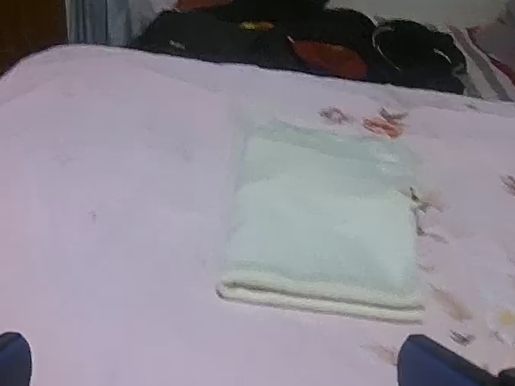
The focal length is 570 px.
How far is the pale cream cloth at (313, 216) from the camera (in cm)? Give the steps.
Real size ≈ 19.4 cm
Opposite edges: (233, 203), (417, 234)
Size in the image = √((417 - 233)² + (234 - 203)²) = 187 px
Depth = focal length × real size / size in the image = 570 × 19.4 / 187 = 59.1 cm
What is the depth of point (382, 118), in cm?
77.8
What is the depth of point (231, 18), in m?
1.682
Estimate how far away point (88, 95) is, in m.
0.792
